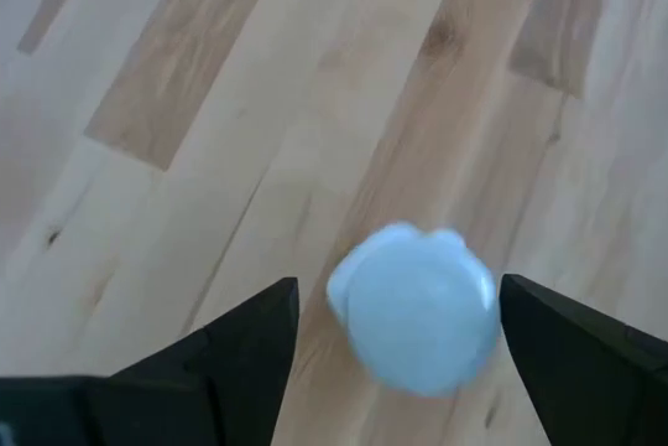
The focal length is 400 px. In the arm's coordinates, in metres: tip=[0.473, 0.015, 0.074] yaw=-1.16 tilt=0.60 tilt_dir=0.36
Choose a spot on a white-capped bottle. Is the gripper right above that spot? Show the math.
White-capped bottle: pixel (413, 309)
Going straight down, the gripper lands at: (402, 295)
Offset right in the image ~ 0.002 m
Offset up in the image ~ -0.004 m
Image right, in the arm's axes = (cos(yaw), sin(yaw)) = (cos(-1.16), sin(-1.16)) = (0.399, -0.917)
Image up, in the arm's axes = (-sin(yaw), cos(yaw)) = (0.917, 0.399)
Move = offset right * image right + offset up * image up = 0.002 * (0.399, -0.917) + (-0.004) * (0.917, 0.399) = (-0.003, -0.003) m
Target = tip + move = (0.473, 0.015) + (-0.003, -0.003) = (0.470, 0.012) m
Distance to move = sqrt((-0.003)**2 + (-0.003)**2) = 0.004 m
Lined up (within 0.02 m)? 0.004 < 0.02, so yes
